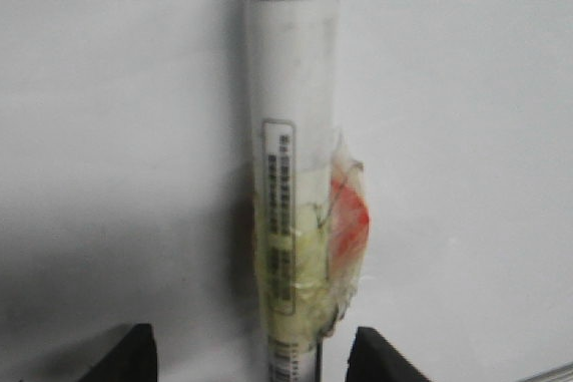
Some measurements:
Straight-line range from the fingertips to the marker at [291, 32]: 7 cm.
